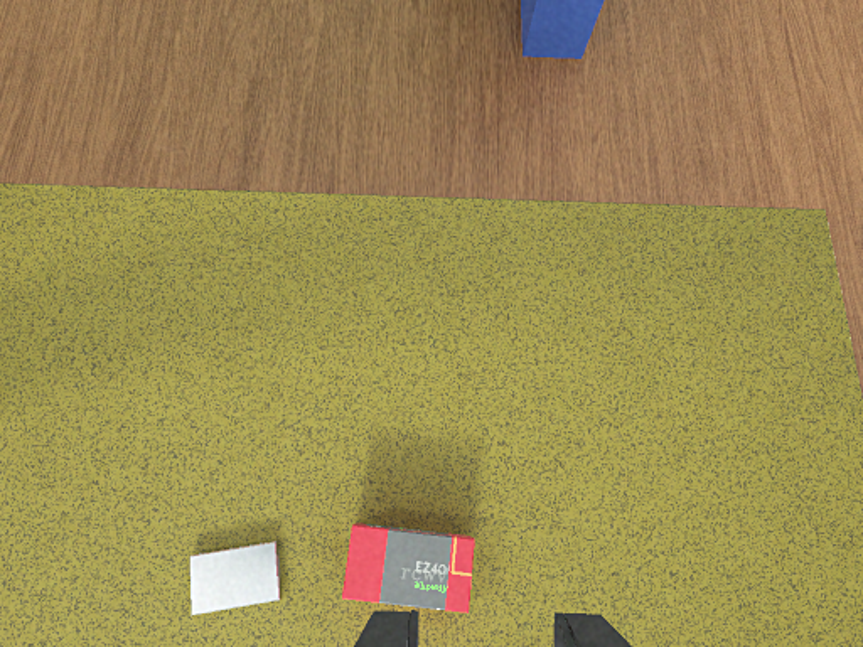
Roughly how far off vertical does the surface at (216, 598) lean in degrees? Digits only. 90
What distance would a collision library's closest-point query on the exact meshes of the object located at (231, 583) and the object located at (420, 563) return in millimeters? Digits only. 41
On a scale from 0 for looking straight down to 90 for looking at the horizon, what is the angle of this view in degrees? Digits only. 17
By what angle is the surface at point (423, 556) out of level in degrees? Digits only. 0
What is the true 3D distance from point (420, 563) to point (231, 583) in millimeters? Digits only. 122
